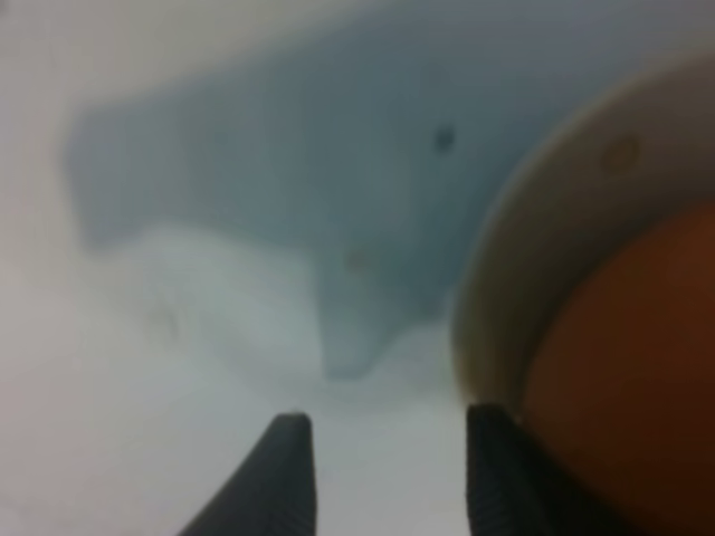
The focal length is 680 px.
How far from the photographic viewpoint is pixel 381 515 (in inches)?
6.61

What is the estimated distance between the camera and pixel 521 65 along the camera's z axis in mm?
125

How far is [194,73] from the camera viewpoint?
123mm

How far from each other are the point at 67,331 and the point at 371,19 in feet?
0.29

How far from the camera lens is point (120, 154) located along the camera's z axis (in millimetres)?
128

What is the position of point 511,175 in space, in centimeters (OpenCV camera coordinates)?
(2.9, -1.8, 13.3)

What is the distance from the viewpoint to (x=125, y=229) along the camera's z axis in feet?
0.44

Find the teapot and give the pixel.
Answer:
(631, 386)

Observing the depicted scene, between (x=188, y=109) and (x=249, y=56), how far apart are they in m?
0.01

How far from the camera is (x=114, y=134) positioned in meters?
0.13

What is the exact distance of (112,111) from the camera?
0.12m

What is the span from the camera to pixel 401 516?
0.17 metres

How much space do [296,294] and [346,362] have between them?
0.065 ft

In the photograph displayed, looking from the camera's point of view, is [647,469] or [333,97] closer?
[647,469]

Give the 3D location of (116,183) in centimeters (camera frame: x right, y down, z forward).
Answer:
(-4.6, -1.6, 13.1)

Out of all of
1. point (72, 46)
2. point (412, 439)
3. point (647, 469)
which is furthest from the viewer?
point (412, 439)

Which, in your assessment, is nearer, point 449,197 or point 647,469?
point 647,469

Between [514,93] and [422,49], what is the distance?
0.02 m
